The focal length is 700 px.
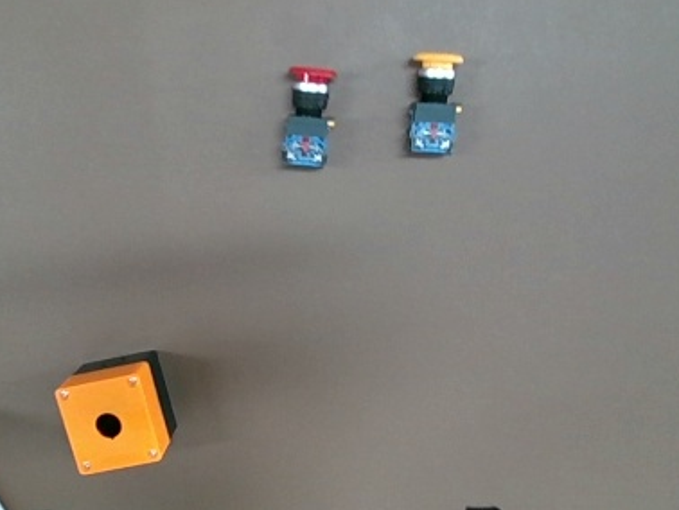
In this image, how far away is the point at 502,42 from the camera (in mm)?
565

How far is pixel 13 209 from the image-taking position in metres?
0.584

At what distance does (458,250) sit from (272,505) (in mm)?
290

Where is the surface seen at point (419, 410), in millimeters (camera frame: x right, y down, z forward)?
(71, 139, 622)

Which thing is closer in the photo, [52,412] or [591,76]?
[591,76]

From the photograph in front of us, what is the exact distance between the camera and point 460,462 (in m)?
0.632

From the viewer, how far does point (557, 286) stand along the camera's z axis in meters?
0.603

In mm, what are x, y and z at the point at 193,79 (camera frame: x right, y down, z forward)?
(-120, -143, 566)

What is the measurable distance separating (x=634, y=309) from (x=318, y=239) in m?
0.278

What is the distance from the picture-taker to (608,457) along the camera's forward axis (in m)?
0.632

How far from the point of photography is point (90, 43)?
1.836 feet

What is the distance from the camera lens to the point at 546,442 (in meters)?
0.629

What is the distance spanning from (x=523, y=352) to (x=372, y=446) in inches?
6.21

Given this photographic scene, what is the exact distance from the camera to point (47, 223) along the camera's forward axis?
0.586 metres

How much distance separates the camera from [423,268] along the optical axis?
1.962ft

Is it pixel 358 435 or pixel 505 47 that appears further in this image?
pixel 358 435

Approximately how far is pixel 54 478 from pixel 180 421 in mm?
135

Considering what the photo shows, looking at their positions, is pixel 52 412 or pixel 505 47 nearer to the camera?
pixel 505 47

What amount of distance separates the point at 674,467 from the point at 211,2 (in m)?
0.572

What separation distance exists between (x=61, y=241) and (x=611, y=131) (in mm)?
470

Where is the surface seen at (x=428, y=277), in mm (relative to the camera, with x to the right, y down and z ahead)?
(75, 19, 600)
